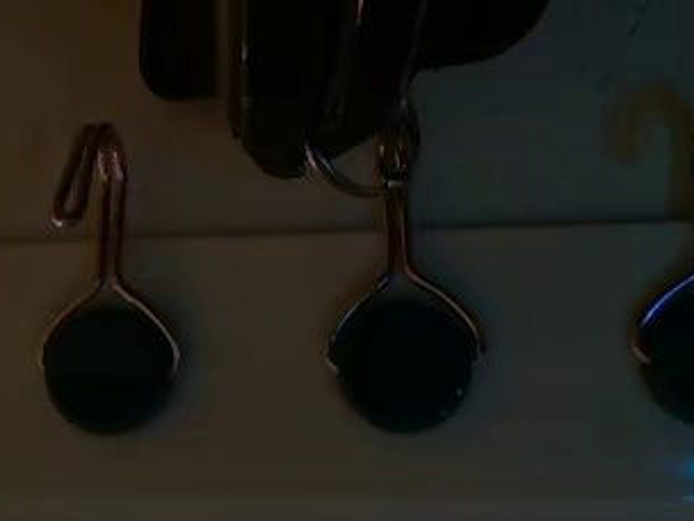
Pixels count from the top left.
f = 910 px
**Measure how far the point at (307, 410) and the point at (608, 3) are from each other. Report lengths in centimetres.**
7.3 centimetres

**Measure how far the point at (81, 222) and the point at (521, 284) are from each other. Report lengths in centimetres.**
6.8 centimetres

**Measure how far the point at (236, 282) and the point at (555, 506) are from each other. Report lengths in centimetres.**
5.8 centimetres

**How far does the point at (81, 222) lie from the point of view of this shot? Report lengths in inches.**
5.5 inches

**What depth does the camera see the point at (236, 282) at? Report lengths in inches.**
5.4 inches

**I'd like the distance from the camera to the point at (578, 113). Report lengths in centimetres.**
13.6 centimetres

